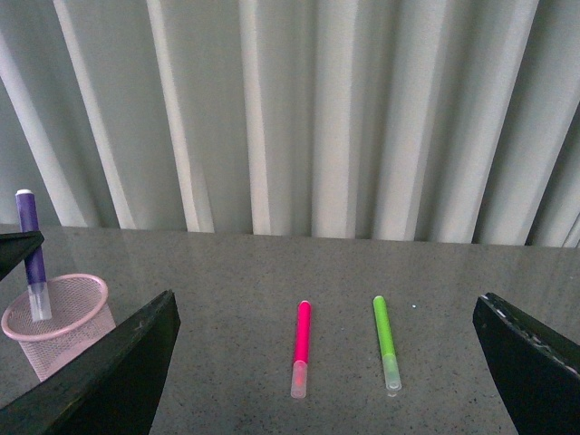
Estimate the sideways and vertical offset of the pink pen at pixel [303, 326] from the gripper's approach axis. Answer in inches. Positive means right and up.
[0.3, -10.3]
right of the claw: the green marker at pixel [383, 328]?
yes
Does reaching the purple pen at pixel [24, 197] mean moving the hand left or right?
left
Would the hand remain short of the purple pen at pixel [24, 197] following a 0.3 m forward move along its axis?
no
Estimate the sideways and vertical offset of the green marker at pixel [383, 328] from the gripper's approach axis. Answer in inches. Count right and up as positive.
[4.1, -10.2]
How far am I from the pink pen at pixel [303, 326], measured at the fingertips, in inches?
14.0
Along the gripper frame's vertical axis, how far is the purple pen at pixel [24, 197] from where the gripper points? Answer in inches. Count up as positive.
-2.6
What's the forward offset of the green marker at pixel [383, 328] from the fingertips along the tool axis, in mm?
236
